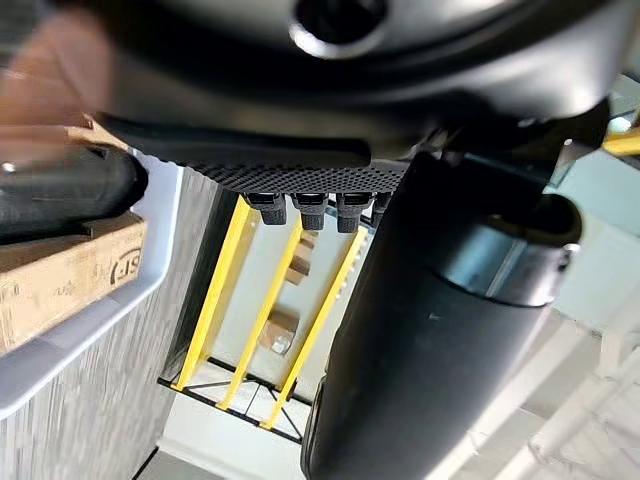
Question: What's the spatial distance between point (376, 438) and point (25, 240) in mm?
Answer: 527 millimeters

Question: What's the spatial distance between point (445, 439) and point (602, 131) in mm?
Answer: 73 millimeters

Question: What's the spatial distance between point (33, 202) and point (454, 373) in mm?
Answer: 527 millimeters

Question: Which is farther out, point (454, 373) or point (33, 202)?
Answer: Point (33, 202)

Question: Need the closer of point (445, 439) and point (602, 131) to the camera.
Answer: Point (602, 131)

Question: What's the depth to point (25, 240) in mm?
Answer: 396 millimeters

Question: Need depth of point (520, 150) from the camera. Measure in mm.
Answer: 50 millimeters

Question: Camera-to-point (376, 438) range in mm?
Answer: 77 millimeters

